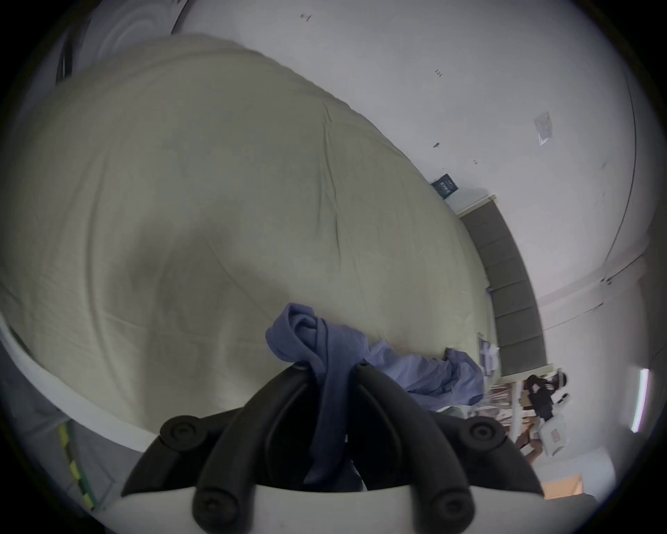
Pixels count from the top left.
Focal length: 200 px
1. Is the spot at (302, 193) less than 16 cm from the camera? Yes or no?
no
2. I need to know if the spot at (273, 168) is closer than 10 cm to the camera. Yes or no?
no
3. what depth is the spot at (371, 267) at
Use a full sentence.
From the lens, the spot at (371, 267) is about 34.7 cm away.
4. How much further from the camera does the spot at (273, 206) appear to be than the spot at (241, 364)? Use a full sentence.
The depth gap between the spot at (241, 364) and the farther spot at (273, 206) is 9.0 cm.
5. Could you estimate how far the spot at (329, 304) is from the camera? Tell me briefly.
The spot at (329, 304) is at a depth of 26.3 cm.
